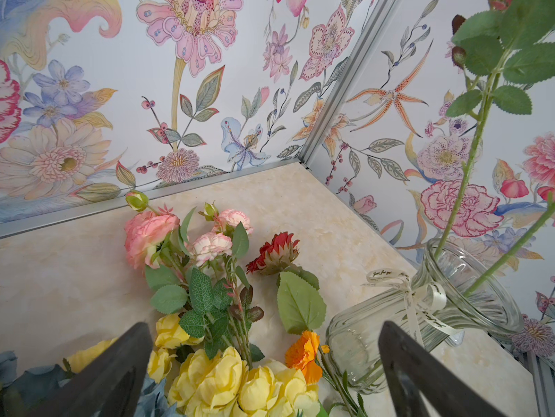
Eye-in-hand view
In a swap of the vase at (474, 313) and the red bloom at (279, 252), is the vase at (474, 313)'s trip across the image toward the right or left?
Left.
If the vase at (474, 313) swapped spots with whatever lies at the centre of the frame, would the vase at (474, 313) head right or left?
Left.
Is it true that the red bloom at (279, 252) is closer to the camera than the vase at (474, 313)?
No.
